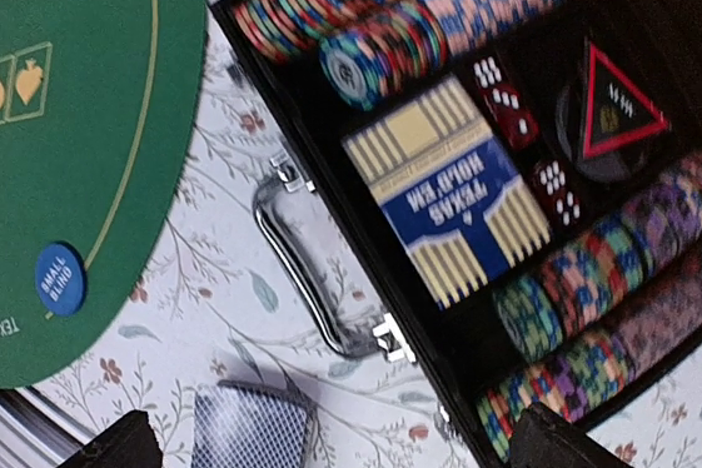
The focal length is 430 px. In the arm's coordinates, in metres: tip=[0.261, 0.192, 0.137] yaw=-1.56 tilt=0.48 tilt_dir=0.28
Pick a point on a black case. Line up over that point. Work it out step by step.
Black case: at (657, 9)
Going straight down, the gripper lands at: (367, 321)
Error right in the image ≈ 0.165 m
Error up in the image ≈ 0.160 m
Image right, in the arm's axes = (cos(yaw), sin(yaw)) = (cos(-1.56), sin(-1.56)) = (0.011, -1.000)
Image up, in the arm's axes = (-sin(yaw), cos(yaw)) = (1.000, 0.011)
Move = error right · image right + error up · image up = 0.165 · (0.011, -1.000) + 0.160 · (1.000, 0.011) = (0.162, -0.163) m
New position = tip + move = (0.261, 0.192) + (0.162, -0.163) = (0.423, 0.029) m
Distance to move = √(0.162² + (-0.163)²) = 0.230 m
Lined up already (within 0.02 m)? 0.230 ≥ 0.02, so no
